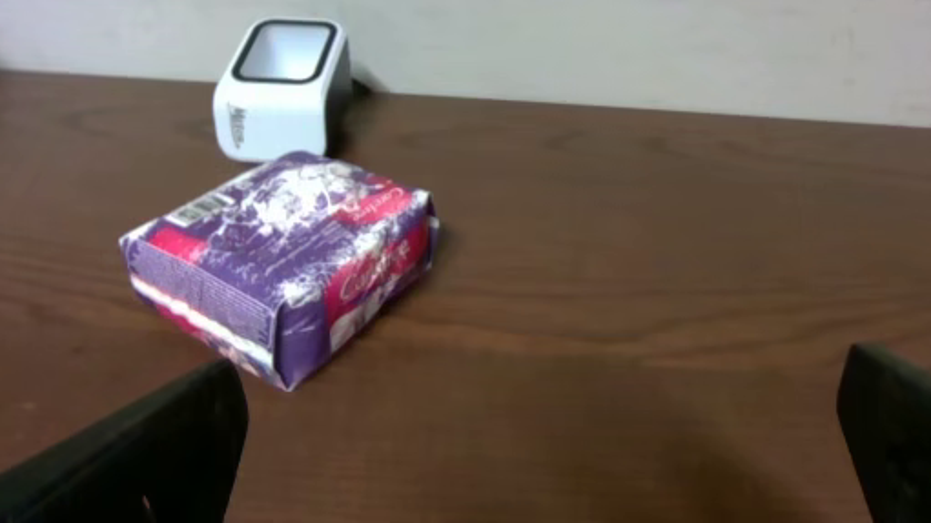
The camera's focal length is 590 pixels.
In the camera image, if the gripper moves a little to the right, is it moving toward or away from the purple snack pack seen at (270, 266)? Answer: away from
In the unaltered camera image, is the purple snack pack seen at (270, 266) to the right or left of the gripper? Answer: left
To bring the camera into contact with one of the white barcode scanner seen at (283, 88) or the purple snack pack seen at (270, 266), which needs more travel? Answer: the white barcode scanner
